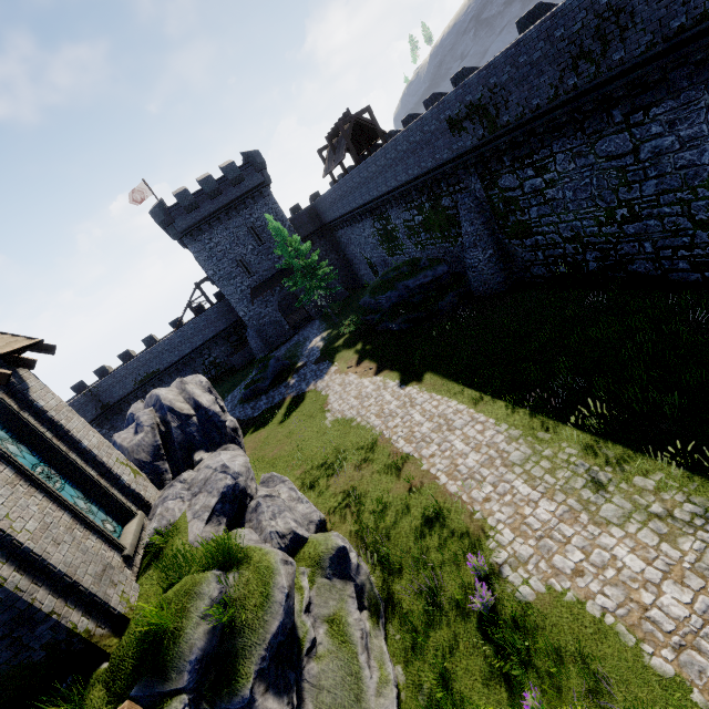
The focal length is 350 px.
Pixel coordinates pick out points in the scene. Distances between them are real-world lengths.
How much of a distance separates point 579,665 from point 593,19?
649 inches

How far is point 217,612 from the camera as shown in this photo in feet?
22.1

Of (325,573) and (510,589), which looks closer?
(510,589)

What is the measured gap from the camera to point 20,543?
20.8ft

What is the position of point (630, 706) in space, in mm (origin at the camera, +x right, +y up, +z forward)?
(4407, -5608, 5652)

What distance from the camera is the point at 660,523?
7.48 meters

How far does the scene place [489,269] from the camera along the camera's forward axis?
20406mm

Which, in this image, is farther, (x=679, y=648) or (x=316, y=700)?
(x=316, y=700)

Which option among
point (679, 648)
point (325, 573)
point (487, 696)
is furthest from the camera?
point (325, 573)

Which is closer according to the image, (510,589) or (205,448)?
(510,589)

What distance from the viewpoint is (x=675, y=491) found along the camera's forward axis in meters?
7.82

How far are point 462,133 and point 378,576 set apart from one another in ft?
61.7

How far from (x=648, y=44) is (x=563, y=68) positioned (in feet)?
8.38

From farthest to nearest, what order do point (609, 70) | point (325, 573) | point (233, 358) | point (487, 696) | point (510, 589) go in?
1. point (233, 358)
2. point (609, 70)
3. point (325, 573)
4. point (510, 589)
5. point (487, 696)

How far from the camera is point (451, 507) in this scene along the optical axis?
1038 centimetres

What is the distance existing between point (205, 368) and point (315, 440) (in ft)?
90.5

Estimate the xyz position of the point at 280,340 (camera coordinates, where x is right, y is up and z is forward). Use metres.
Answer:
(-8.04, 1.51, 38.69)

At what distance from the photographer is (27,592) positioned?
20.0ft

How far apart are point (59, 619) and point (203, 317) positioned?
35.5m

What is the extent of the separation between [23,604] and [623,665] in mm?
10252

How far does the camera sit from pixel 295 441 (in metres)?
18.1

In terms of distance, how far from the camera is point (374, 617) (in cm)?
859

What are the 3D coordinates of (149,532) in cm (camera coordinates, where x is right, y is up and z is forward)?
(-562, -487, 970)
